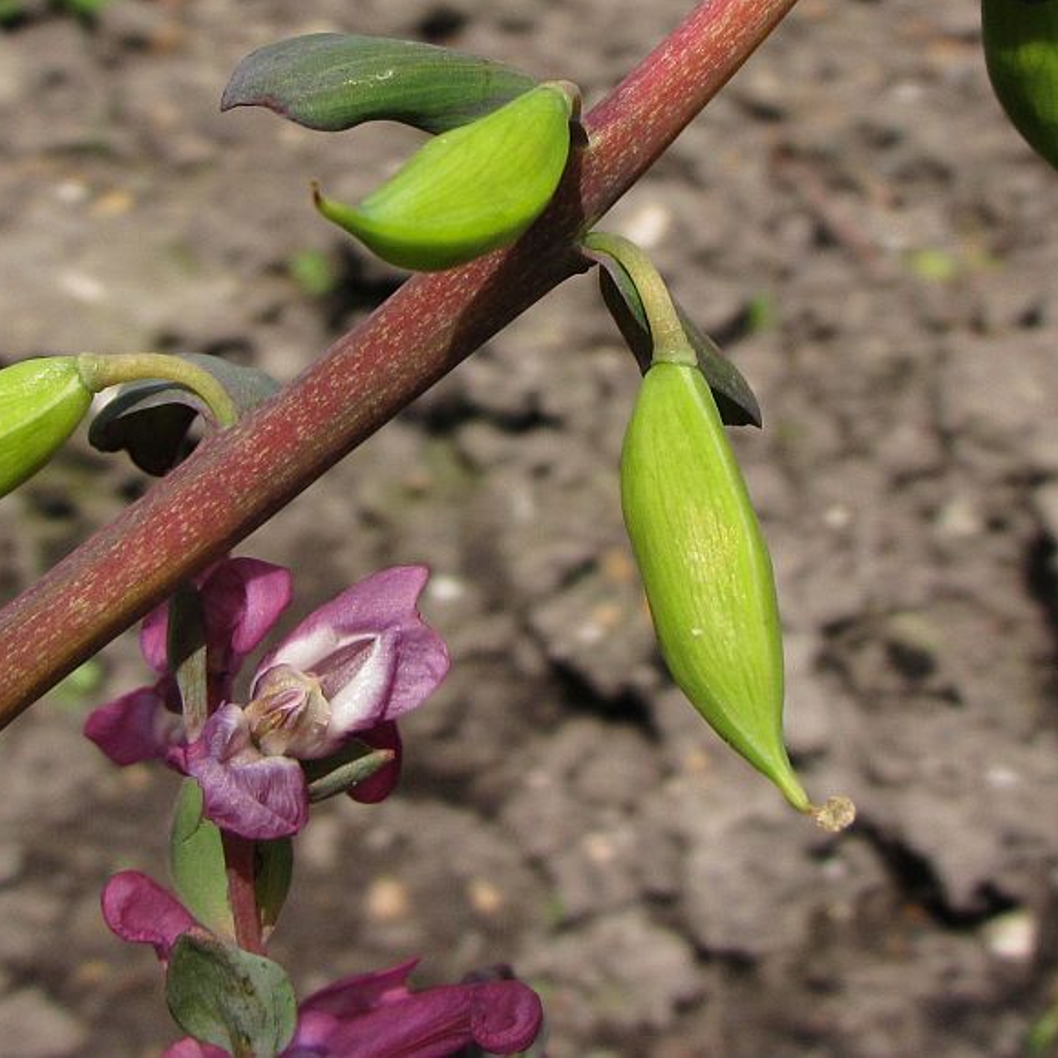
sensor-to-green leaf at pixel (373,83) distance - 12.8 cm
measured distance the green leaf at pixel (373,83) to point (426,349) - 1.2 cm
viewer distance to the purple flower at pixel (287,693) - 14.2 cm
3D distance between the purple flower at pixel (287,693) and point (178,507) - 2.0 cm
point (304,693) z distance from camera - 14.2 cm
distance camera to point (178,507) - 12.5 cm
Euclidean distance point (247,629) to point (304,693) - 0.5 cm
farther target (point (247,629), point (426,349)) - Point (247,629)
